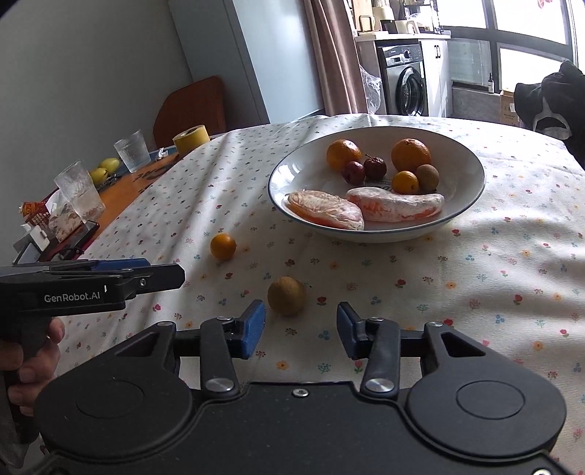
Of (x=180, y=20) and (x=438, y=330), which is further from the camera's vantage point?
(x=180, y=20)

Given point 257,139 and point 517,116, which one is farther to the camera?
point 517,116

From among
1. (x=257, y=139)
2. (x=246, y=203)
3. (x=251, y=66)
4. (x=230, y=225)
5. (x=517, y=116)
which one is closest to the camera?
(x=230, y=225)

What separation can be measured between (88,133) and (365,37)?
5.089 ft

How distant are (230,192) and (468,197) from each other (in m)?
0.279

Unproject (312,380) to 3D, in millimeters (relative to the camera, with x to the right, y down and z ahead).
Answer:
(7, 82, 145)

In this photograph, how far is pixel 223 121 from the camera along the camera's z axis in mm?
1044

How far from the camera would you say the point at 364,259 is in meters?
0.209

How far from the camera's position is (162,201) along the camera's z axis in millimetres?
397

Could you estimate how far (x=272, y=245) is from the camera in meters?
0.246

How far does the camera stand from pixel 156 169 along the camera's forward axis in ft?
1.872

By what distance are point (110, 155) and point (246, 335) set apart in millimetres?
1406

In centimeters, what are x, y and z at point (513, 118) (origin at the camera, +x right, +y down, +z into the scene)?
(176.4, -101.1, 156.4)

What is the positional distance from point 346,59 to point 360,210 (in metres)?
1.208

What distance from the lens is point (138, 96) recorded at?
104.5 cm

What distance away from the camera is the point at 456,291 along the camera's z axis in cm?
16.4

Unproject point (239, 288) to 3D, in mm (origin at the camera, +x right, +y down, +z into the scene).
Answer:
(-50, 39, 219)

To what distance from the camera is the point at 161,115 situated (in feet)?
3.772

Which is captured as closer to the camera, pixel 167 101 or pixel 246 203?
pixel 246 203

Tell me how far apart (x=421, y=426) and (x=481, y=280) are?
16.1cm

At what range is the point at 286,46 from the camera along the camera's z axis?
3.058ft

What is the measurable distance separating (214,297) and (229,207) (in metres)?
0.134

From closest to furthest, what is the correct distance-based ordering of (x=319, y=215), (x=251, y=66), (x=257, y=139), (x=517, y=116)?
1. (x=319, y=215)
2. (x=257, y=139)
3. (x=251, y=66)
4. (x=517, y=116)
